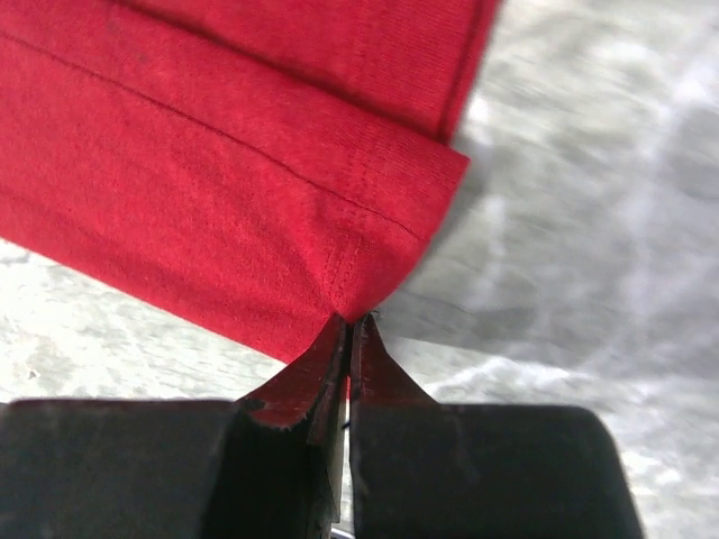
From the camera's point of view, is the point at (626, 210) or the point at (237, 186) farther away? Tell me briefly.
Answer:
The point at (237, 186), I'd say.
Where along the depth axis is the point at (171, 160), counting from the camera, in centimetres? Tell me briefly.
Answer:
I'd estimate 13.3 cm.
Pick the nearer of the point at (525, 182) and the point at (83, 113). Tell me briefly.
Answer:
It's the point at (525, 182).
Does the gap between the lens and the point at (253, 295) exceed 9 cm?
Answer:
yes
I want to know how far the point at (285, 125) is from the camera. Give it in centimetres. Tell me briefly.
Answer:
11.4 cm or so.
